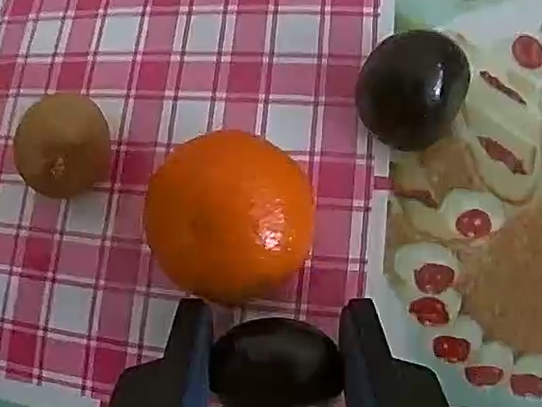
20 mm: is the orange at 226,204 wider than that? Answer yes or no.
Yes.
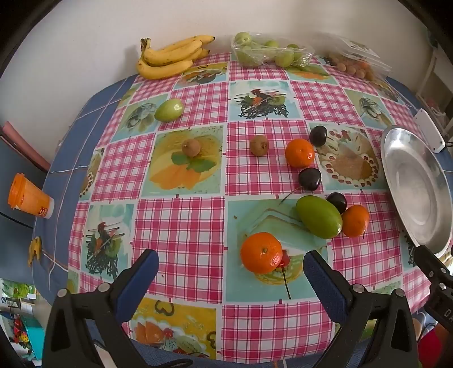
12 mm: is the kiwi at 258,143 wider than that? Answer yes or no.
Yes.
